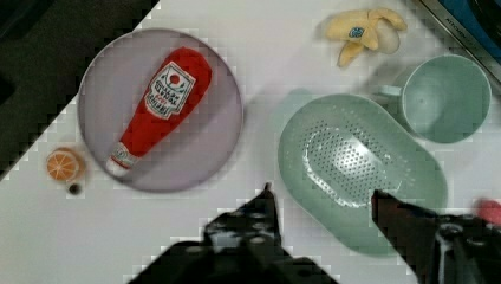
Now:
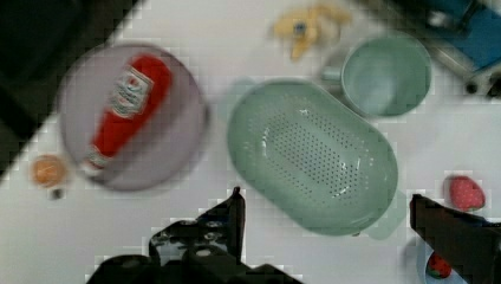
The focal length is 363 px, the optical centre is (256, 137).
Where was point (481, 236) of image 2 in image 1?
on the gripper
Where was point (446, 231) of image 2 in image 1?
on the gripper
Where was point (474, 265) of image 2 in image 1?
on the gripper
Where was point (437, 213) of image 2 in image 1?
on the gripper
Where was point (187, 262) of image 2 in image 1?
on the gripper
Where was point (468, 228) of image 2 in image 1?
on the gripper
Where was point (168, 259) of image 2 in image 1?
on the gripper
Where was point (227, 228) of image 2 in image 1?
on the gripper
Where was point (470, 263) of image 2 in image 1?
on the gripper
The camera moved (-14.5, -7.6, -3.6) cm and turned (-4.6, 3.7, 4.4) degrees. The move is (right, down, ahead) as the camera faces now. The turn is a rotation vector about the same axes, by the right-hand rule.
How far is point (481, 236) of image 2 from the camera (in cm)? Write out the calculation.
In image 1: it moves with the camera, so can't triangulate
Depth ≈ 12.0 cm
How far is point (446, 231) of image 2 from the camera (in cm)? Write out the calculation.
In image 1: it moves with the camera, so can't triangulate
Depth ≈ 14.3 cm
